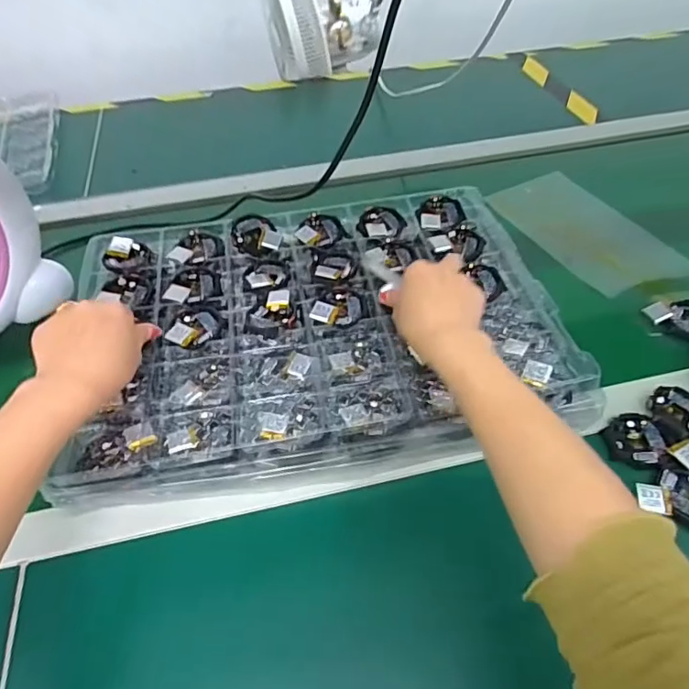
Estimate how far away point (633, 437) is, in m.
0.419
